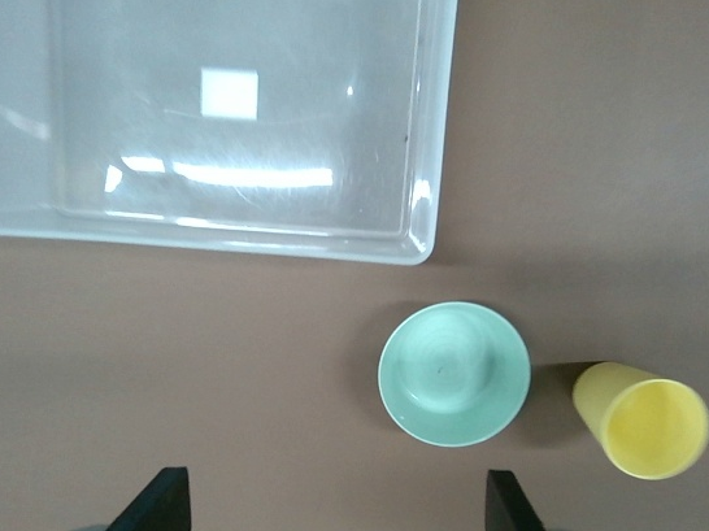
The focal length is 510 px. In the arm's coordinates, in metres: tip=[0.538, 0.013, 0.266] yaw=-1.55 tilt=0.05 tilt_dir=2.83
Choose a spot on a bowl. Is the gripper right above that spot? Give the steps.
Bowl: pixel (455, 371)
Spot straight below the gripper: (362, 338)
Offset right in the picture ≈ 0.080 m
Offset up in the picture ≈ -0.032 m
Picture right, in the arm's axes = (cos(yaw), sin(yaw)) = (cos(-1.55), sin(-1.55)) = (0.021, -1.000)
Picture up, in the arm's axes = (-sin(yaw), cos(yaw)) = (1.000, 0.021)
Move = offset right * picture right + offset up * picture up = 0.080 * (0.021, -1.000) + (-0.032) * (1.000, 0.021) = (-0.030, -0.081) m
New position = tip + move = (0.538, 0.013) + (-0.030, -0.081) = (0.508, -0.068) m
Length of the move = sqrt((-0.030)^2 + (-0.081)^2) = 0.086 m
Lined up (within 0.02 m)? 0.086 >= 0.02, so no
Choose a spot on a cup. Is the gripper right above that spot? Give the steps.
Cup: pixel (643, 417)
Spot straight below the gripper: (362, 338)
Offset right in the picture ≈ 0.231 m
Offset up in the picture ≈ -0.065 m
Picture right, in the arm's axes = (cos(yaw), sin(yaw)) = (cos(-1.55), sin(-1.55)) = (0.021, -1.000)
Picture up, in the arm's axes = (-sin(yaw), cos(yaw)) = (1.000, 0.021)
Move = offset right * picture right + offset up * picture up = 0.231 * (0.021, -1.000) + (-0.065) * (1.000, 0.021) = (-0.060, -0.232) m
New position = tip + move = (0.538, 0.013) + (-0.060, -0.232) = (0.478, -0.219) m
Length of the move = sqrt((-0.060)^2 + (-0.232)^2) = 0.240 m
Lined up (within 0.02 m)? 0.240 >= 0.02, so no
